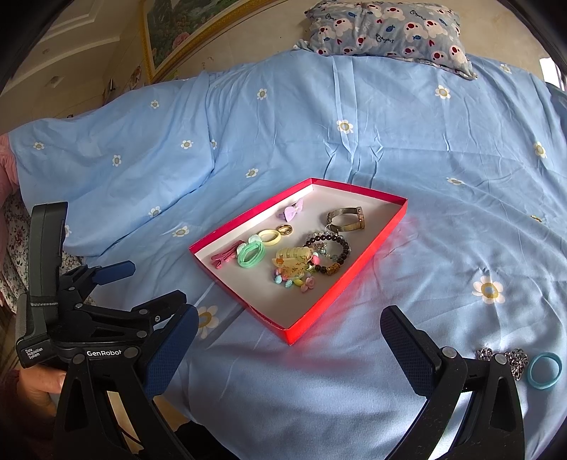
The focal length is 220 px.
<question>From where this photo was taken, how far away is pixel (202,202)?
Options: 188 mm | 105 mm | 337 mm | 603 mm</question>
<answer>603 mm</answer>
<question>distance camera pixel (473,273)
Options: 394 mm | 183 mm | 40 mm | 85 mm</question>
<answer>183 mm</answer>
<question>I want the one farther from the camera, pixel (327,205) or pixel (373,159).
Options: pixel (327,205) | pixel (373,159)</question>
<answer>pixel (373,159)</answer>
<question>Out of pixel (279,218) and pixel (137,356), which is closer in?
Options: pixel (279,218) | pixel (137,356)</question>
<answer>pixel (137,356)</answer>
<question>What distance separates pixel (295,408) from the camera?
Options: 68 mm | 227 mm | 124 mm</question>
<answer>124 mm</answer>
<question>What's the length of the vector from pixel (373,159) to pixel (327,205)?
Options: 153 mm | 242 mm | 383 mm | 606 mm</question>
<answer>242 mm</answer>
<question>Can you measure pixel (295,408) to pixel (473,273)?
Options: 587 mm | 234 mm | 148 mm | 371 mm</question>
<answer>234 mm</answer>
